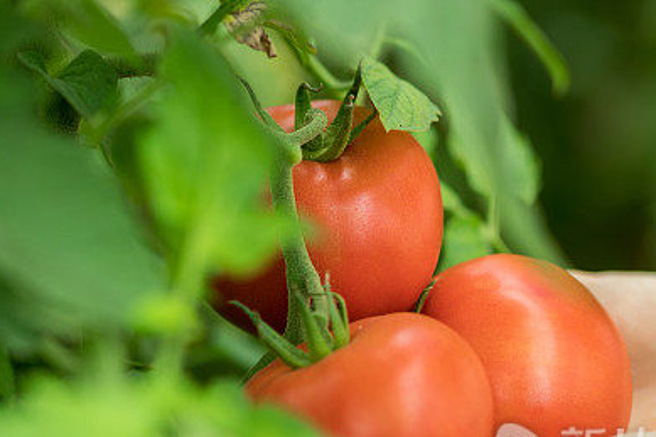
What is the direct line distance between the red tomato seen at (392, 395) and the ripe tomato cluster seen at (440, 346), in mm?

32 mm

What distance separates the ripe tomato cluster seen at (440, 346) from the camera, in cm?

54 cm

